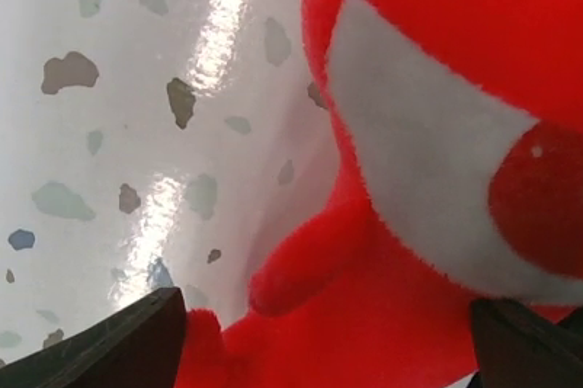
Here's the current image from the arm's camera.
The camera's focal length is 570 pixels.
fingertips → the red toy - 8.6cm
